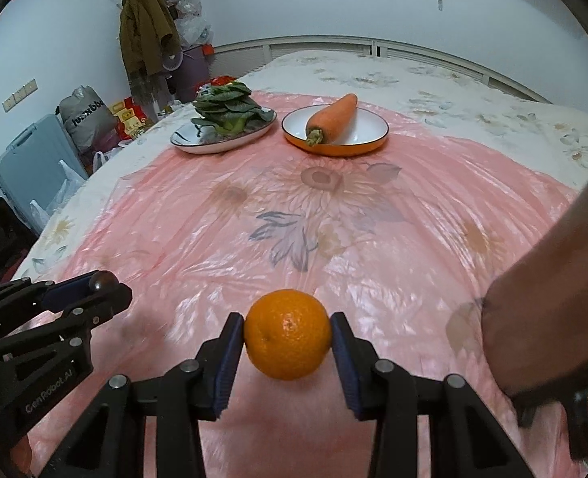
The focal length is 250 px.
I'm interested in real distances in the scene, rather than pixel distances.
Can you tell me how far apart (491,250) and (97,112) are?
1630mm

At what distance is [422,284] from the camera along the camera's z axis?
7.35 inches

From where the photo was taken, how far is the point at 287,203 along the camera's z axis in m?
0.259

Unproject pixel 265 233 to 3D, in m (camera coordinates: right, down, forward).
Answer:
(-0.027, -0.005, 0.235)

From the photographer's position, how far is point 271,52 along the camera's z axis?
151.8 cm

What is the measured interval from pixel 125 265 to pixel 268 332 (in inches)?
8.07

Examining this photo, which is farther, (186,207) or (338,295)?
(186,207)

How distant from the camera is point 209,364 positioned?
0.069m

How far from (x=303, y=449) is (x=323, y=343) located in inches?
3.50

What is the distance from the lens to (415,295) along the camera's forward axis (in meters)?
0.181

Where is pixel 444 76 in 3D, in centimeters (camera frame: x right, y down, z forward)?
(64.0, -69.8, 74.0)

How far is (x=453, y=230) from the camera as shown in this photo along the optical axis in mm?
224

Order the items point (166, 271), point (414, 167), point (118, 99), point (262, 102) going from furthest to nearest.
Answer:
1. point (118, 99)
2. point (262, 102)
3. point (414, 167)
4. point (166, 271)

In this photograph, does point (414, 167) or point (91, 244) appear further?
point (414, 167)

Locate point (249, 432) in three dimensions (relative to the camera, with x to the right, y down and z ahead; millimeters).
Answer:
(-28, 124, 123)

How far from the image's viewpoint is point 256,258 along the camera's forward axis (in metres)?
0.218

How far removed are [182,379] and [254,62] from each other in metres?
2.132

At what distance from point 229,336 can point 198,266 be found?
0.144m

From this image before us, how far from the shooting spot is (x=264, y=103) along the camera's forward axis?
46.2 cm

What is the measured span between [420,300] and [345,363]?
0.133 m

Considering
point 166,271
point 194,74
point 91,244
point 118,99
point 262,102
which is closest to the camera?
point 166,271

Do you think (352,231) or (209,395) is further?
(352,231)

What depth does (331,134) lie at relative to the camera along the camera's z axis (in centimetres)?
31.4
